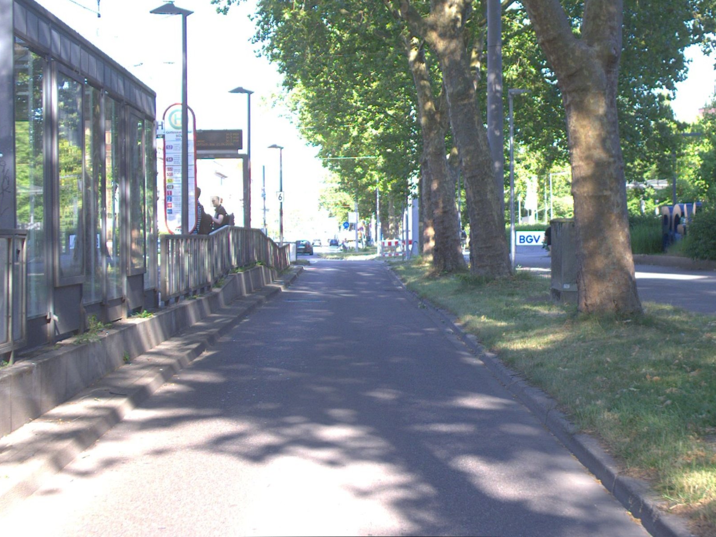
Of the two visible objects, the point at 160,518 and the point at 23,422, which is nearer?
the point at 160,518

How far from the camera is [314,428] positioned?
37.6 ft

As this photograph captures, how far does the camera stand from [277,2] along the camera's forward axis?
55.0m

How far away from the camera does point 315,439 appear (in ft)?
35.5

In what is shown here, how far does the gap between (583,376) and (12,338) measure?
515 cm

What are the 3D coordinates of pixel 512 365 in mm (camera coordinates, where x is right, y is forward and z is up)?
(1595, 15791, -995)

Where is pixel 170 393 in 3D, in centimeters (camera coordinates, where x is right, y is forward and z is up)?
(-169, 1389, -112)

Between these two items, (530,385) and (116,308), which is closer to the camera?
(530,385)

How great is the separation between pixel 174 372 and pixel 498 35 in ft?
106

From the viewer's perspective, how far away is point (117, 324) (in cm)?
1478

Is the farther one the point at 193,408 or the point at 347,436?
the point at 193,408

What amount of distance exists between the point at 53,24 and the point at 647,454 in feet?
19.8

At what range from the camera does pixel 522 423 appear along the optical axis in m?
11.9

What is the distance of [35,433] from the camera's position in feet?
33.1

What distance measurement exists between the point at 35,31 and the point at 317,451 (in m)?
3.96

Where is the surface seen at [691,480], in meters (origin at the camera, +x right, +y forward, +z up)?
(1.79, 8.22, -1.13)

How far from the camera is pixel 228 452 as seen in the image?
10209mm

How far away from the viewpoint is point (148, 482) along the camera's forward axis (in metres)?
9.08

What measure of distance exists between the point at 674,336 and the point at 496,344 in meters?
2.59

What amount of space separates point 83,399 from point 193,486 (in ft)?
10.9

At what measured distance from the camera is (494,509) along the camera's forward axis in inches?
327

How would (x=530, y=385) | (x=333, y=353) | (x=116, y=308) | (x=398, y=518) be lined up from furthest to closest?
(x=333, y=353) → (x=116, y=308) → (x=530, y=385) → (x=398, y=518)

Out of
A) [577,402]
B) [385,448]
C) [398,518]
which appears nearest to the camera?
[398,518]
